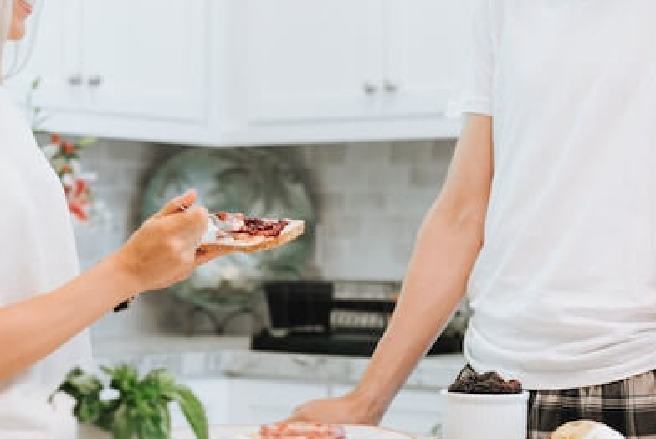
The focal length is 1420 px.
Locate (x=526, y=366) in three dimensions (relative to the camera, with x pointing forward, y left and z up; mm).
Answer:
(2108, -294, -217)

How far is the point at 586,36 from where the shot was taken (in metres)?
2.16

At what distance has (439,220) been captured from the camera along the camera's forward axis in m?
2.29

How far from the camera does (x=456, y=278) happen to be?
7.38 ft

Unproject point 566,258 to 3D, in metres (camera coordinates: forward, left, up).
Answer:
(2.09, -0.35, -0.06)

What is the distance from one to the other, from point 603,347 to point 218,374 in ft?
5.80

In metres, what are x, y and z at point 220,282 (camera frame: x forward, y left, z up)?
(4.00, 0.31, -0.18)

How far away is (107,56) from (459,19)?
906 millimetres

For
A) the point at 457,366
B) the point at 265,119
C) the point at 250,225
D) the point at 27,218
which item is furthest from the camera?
the point at 265,119

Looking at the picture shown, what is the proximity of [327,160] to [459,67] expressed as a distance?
2.47ft

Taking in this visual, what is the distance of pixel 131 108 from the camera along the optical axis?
3.73 meters

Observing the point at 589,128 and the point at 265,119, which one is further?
the point at 265,119

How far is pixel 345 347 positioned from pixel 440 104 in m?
0.67

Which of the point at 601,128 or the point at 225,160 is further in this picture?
the point at 225,160

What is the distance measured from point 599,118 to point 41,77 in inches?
68.6

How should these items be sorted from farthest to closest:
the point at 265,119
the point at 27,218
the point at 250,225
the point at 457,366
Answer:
the point at 265,119, the point at 457,366, the point at 250,225, the point at 27,218

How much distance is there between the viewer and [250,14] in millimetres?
3957

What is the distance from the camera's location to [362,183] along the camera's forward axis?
13.8 ft

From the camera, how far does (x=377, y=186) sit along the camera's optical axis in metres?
4.17

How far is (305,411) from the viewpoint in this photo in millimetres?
1941

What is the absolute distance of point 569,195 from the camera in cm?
212

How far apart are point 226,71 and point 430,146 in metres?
0.62
